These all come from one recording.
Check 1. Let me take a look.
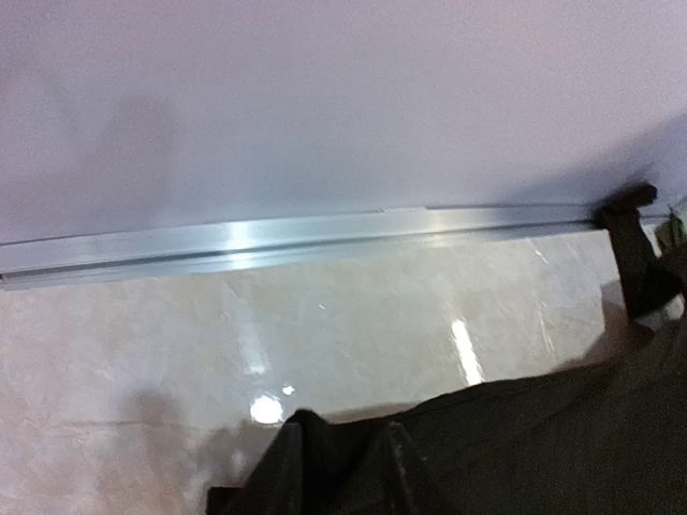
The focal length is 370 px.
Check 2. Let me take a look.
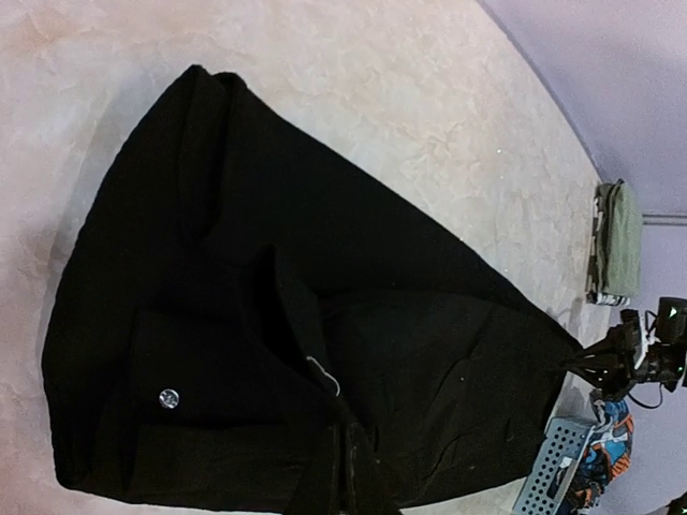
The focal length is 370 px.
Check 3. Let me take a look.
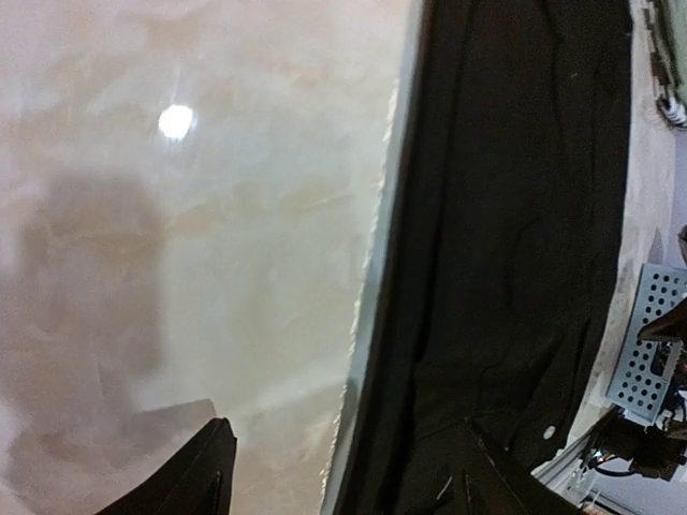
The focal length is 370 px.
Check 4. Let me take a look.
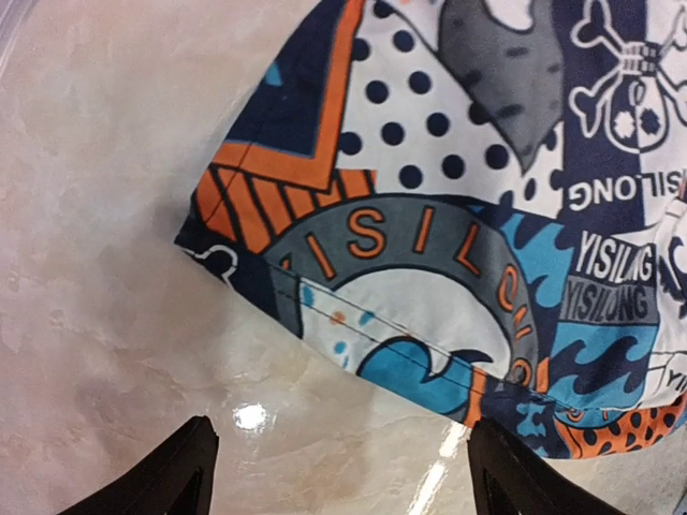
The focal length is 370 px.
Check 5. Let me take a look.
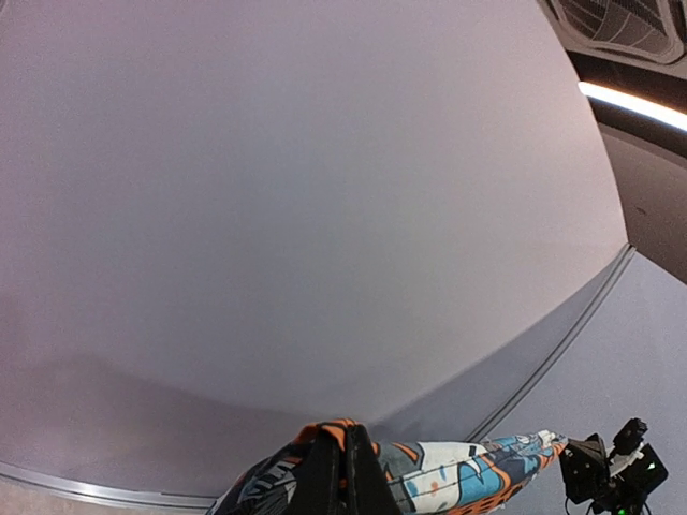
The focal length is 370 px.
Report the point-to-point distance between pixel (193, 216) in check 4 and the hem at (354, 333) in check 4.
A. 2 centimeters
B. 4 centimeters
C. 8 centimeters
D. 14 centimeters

C

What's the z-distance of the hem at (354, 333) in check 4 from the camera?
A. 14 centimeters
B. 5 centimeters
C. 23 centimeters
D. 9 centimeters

A

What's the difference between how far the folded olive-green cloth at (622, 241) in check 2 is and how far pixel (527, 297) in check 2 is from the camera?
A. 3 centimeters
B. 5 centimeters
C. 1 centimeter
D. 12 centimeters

D

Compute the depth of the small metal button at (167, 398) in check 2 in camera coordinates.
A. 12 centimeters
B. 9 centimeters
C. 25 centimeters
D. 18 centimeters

D

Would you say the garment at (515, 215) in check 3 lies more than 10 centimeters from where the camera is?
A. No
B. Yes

B

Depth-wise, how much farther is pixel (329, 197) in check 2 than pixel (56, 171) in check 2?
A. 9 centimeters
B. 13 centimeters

A

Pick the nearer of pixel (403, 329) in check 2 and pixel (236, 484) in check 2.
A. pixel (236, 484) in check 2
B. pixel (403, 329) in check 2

A

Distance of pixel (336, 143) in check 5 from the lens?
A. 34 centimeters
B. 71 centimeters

A

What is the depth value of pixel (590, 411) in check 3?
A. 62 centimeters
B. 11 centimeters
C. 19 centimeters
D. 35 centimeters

D

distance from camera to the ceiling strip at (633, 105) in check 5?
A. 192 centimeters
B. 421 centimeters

A

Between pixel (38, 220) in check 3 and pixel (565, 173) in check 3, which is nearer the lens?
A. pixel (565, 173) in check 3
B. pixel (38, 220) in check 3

B

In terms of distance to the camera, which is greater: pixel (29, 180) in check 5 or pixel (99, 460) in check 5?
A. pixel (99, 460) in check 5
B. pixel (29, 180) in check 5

A

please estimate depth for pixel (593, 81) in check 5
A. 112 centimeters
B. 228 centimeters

B

